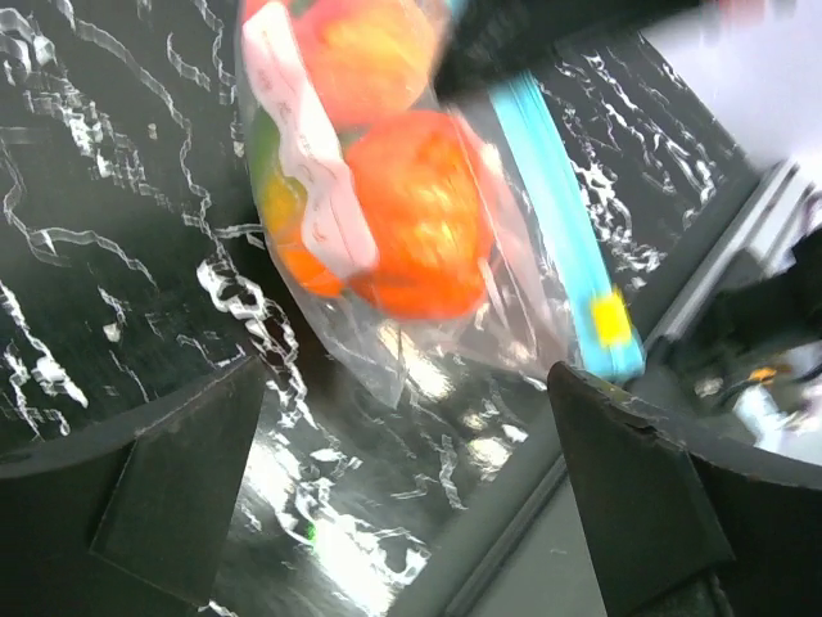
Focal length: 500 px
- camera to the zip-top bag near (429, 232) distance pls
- In this image, the depth of the zip-top bag near (429, 232) is roughly 6.6 in.
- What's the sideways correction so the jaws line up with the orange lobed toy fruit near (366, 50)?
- Laterally, the orange lobed toy fruit near (366, 50) lies away from the gripper tips by 0.6 in left.
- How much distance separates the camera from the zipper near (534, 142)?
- Along the camera's viewing axis, the zipper near (534, 142) is 6.2 in out.
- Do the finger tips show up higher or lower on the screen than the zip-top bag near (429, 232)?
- The finger tips are lower in the picture.
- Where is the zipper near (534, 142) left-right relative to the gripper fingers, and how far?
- Centering the tool tip on the zipper near (534, 142) calls for a sideways translation of 1.6 in right.
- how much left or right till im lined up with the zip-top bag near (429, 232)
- The side offset from the fingertips to the zip-top bag near (429, 232) works out to 0.3 in right.
